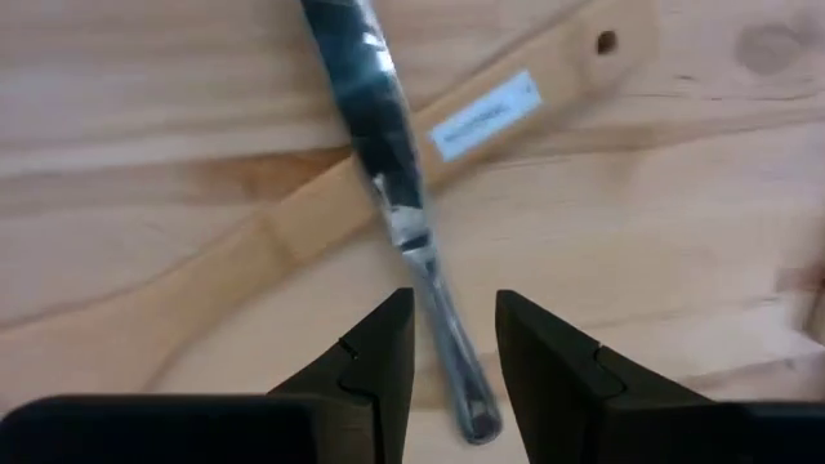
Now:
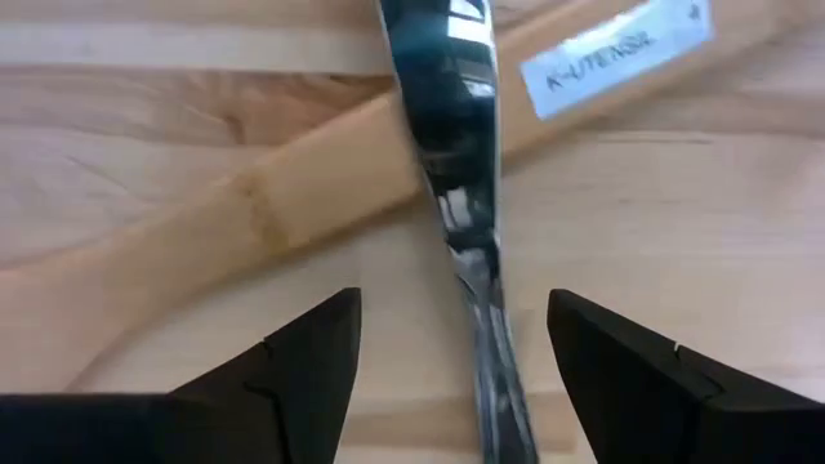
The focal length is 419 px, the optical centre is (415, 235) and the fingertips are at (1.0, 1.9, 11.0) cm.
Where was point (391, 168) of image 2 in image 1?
[355, 204]
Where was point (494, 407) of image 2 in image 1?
[457, 371]
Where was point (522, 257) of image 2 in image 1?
[453, 251]
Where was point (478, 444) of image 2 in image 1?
[447, 402]
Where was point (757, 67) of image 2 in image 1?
[585, 112]
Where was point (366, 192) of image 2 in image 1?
[342, 221]
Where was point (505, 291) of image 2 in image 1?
[445, 277]
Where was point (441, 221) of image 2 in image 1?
[394, 234]
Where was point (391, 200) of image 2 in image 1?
[357, 224]
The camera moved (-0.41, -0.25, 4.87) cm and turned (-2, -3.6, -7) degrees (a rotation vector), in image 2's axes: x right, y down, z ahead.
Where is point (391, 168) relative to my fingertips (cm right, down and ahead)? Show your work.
Match in image 1: (355, 204)
Lens distortion: small, but the point shifts too little to triangulate reliably
Depth by eye ≈ 9.1 cm
Right of the camera = (x - centre x) × depth / focal length = (391 - 415) × 9.1 / 419 = -0.5 cm
Down from the camera = (y - centre y) × depth / focal length = (168 - 235) × 9.1 / 419 = -1.5 cm
From the fingertips = (right, down, depth) - fingertips = (-0.5, -1.5, 9.1) - (1.0, 1.9, 11.0) = (-1.5, -3.4, -1.9) cm
Is that point where the fingertips would close? no
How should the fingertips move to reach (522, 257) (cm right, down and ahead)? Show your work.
Match in image 1: (453, 251)
Lens distortion: small
Corrected for the turn = (453, 251) rotated by (2, 3.6, 7) degrees = (478, 243)
Shift in x = 478 - 522 = -44 px
Pixels from centre = 478 - 415 = 63 px
Depth = (focal length × move right - pixels from centre × move ahead) / shift = (419 × (-0.41) - 63 × 4.87) / (-44) = (-171.79 - 306.81) / (-44) = -478.6 / (-44) = 10.9 cm
Right of the camera = (x - centre x) × depth / focal length = (522 - 415) × 10.9 / 419 = 2.8 cm
Down from the camera = (y - centre y) × depth / focal length = (257 - 235) × 10.9 / 419 = 0.6 cm
From the fingertips = (right, down, depth) - fingertips = (2.8, 0.6, 10.9) - (1.0, 1.9, 11.0) = (1.8, -1.3, -0.1) cm
Is that point where the fingertips would close? maybe
